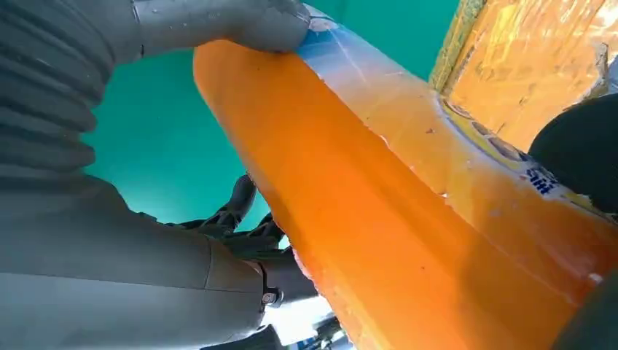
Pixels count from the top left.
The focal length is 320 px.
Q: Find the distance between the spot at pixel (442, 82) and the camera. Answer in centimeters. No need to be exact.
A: Roughly 42 cm.
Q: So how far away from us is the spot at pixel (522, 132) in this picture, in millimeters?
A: Roughly 554 mm.
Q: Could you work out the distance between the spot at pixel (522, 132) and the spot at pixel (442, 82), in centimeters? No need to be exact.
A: Roughly 25 cm.
